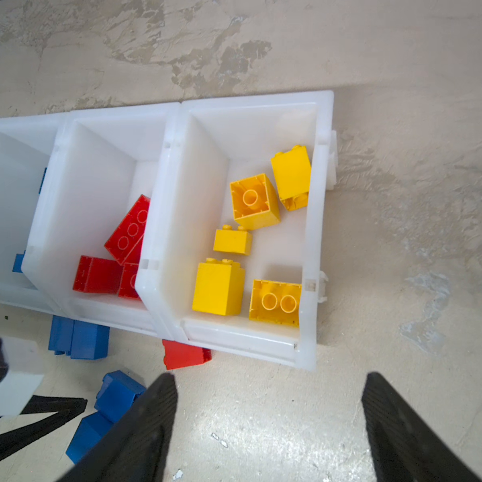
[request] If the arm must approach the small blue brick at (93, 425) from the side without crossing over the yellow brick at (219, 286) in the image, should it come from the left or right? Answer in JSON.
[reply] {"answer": "left"}
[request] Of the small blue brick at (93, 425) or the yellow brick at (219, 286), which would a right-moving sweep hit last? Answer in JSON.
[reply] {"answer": "the yellow brick"}
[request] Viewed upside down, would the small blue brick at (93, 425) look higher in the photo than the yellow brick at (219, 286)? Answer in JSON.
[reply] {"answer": "yes"}
